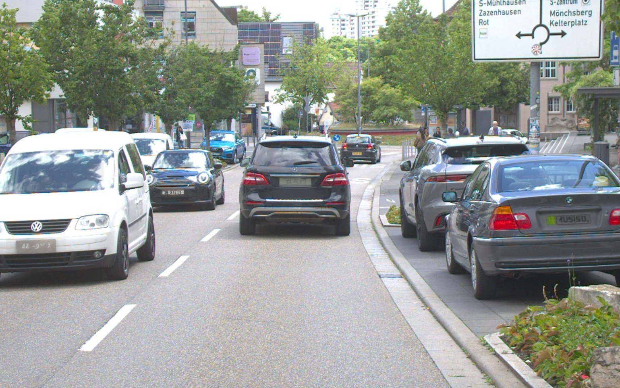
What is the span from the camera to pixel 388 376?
984 centimetres

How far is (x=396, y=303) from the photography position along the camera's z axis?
14.0 metres

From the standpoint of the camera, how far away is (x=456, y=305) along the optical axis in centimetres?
1377

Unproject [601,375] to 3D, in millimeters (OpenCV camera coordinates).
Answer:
(1784, 1098, 8473)

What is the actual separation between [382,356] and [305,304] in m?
3.37

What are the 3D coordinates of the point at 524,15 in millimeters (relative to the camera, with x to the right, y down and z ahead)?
(3725, -3088, 24043)

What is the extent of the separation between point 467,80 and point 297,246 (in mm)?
17683

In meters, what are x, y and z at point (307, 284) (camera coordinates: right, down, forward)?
(-0.03, 1.03, 15.82)

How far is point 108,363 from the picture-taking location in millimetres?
10142

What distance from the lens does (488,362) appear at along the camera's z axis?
10217 mm

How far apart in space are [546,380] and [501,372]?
571mm

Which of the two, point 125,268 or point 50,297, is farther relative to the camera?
point 125,268

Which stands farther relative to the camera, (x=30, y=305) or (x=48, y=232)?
(x=48, y=232)

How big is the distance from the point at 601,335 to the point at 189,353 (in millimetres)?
3137

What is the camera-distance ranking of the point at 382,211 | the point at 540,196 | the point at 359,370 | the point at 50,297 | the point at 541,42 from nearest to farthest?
the point at 359,370
the point at 540,196
the point at 50,297
the point at 541,42
the point at 382,211

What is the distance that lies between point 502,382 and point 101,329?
13.0 feet

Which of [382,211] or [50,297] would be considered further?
[382,211]

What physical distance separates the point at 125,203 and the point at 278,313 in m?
3.96

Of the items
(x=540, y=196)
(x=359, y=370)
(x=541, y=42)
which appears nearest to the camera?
(x=359, y=370)

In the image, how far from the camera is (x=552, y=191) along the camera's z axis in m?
13.3

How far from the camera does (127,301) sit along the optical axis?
1408 centimetres

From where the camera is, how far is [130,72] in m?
36.8

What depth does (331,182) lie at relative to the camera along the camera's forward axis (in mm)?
22880
